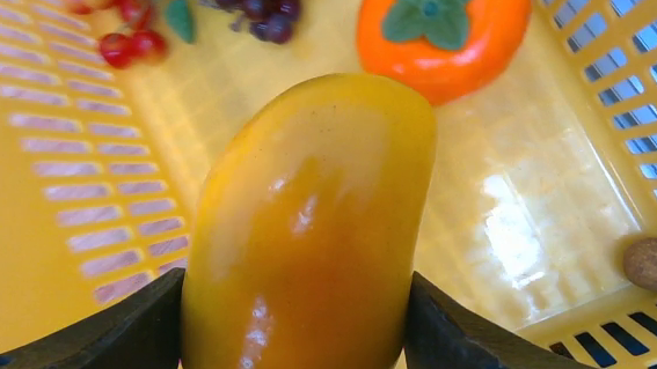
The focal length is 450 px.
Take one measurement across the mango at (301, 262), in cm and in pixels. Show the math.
Real size ≈ 5.9 cm
Endpoints: (192, 244), (410, 281)
Apparent size = √((410 − 192)² + (281 − 244)²) = 221 px
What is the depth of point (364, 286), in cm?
11.0
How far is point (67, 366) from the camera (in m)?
0.074
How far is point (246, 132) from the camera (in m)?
0.115
